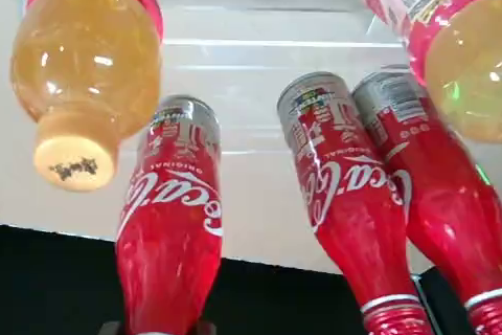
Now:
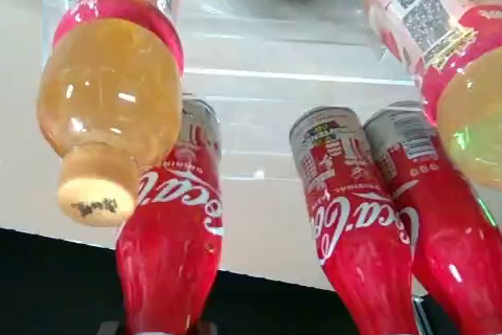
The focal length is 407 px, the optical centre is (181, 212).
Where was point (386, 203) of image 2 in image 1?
[377, 166]
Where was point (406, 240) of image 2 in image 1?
[399, 201]
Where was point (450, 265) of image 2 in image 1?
[444, 224]
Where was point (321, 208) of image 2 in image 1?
[312, 175]
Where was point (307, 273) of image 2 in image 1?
[304, 256]
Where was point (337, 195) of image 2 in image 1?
[327, 160]
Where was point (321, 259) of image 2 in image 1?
[314, 226]
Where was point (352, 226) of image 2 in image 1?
[344, 190]
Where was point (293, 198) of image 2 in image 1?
[286, 179]
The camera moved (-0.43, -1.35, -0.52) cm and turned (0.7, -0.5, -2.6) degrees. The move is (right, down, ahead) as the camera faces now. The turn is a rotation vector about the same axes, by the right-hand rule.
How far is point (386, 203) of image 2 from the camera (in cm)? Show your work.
Same point in image 1: (377, 166)
Lens distortion: small
With the camera's turn undone = (377, 166) rotated by (-0.7, 0.5, 2.6) degrees = (383, 180)
Parallax in y = 180 - 203 = -23 px
Pixels from centre = 180 - 212 = -32 px
Depth = (focal length * move down - pixels from centre * move ahead) / parallax = (407 * (-1.35) - (-32) * (-0.52)) / (-23) = (-549.45 - 16.64) / (-23) = -566.09 / (-23) = 24.6 cm
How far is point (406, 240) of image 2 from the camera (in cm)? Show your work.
Same point in image 1: (399, 201)
Lens distortion: small
With the camera's turn undone = (399, 201) rotated by (-0.7, 0.5, 2.6) degrees = (404, 216)
Parallax in y = 216 - 240 = -24 px
Pixels from centre = 216 - 212 = 4 px
Depth = (focal length * move down - pixels from centre * move ahead) / parallax = (407 * (-1.35) - 4 * (-0.52)) / (-24) = (-549.45 - (-2.08)) / (-24) = -547.37 / (-24) = 22.8 cm
